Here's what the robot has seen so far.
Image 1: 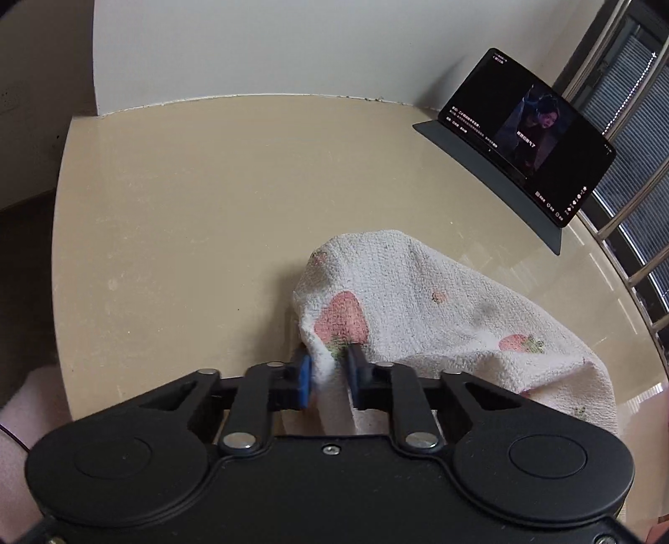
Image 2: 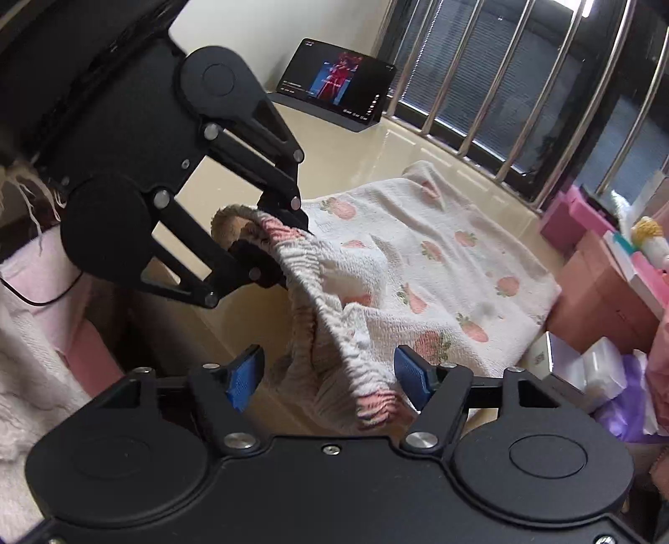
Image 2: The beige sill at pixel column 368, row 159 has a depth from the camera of 537 millimetres.
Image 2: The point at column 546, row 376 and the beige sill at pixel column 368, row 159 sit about 455 millimetres from each other.
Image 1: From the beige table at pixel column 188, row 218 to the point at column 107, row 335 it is 97 millimetres.
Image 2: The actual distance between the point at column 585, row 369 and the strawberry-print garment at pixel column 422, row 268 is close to 213 millimetres.
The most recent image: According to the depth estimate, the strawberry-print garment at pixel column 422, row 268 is 327 millimetres from the camera.
